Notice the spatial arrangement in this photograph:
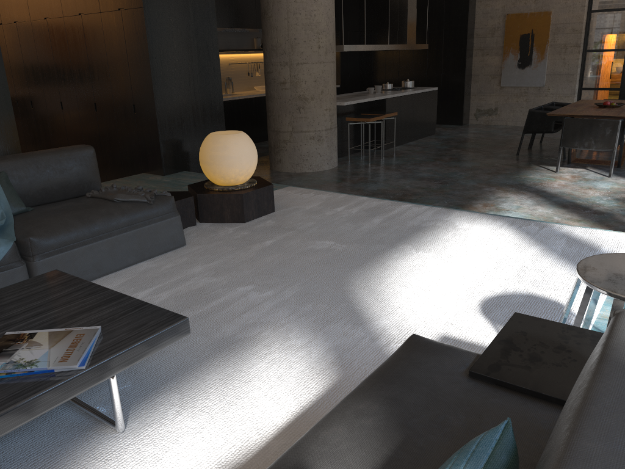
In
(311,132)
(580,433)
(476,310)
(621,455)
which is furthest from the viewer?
(311,132)

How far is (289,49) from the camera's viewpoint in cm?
756

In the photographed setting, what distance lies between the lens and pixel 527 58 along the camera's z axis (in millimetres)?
11609

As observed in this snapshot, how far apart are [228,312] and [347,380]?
83 cm

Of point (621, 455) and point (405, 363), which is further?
point (405, 363)

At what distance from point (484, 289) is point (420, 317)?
0.50m

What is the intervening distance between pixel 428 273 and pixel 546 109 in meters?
7.09

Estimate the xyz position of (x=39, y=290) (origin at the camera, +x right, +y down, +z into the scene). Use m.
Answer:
(-1.14, 0.24, 2.25)

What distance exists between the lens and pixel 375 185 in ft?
23.4

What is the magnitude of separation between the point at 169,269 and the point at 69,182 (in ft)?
3.05

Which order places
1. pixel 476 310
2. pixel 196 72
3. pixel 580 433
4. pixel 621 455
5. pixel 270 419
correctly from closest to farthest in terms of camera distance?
pixel 621 455 < pixel 580 433 < pixel 270 419 < pixel 476 310 < pixel 196 72

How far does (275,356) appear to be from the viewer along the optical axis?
2.30 m

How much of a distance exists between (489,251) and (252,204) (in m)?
1.79

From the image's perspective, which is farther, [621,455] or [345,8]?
[345,8]

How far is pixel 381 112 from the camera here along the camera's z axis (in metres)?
9.23

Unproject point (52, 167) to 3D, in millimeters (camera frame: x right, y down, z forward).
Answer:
(-1646, -427, 3430)

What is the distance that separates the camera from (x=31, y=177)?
333 cm

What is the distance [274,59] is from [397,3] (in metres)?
3.76

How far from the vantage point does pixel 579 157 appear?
8.46m

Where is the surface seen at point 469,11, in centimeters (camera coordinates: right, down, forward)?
(339, -483, 1171)

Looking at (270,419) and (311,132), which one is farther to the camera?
(311,132)

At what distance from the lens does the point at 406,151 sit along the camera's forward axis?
954 centimetres

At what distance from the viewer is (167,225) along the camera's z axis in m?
3.54
